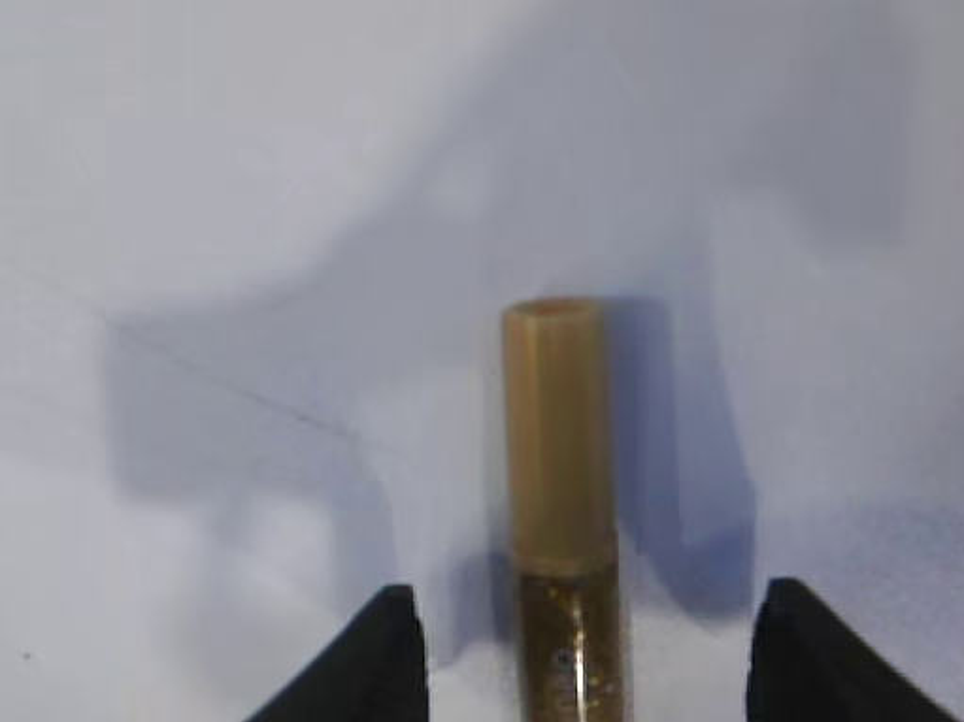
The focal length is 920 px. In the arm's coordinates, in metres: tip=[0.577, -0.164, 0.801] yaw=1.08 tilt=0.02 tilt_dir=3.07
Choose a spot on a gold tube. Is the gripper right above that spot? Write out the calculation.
Gold tube: at (572, 641)
Where the gripper would land: (583, 608)
Gap right in the picture: about -0.002 m
Gap up in the picture: about -0.001 m
Picture right, in the arm's axes = (cos(yaw), sin(yaw)) = (cos(1.08), sin(1.08)) = (0.471, 0.882)
Picture up, in the arm's axes = (-sin(yaw), cos(yaw)) = (-0.882, 0.471)
Move = gap right * picture right + gap up * picture up = -0.002 * (0.471, 0.882) + (-0.001) * (-0.882, 0.471) = (0.000, -0.002) m
Target = tip + move = (0.577, -0.164) + (0.000, -0.002) = (0.577, -0.166) m
Distance to move = sqrt(0.000^2 + (-0.002)^2) = 0.002 m
Lined up (within 0.02 m)? 0.002 < 0.02, so yes
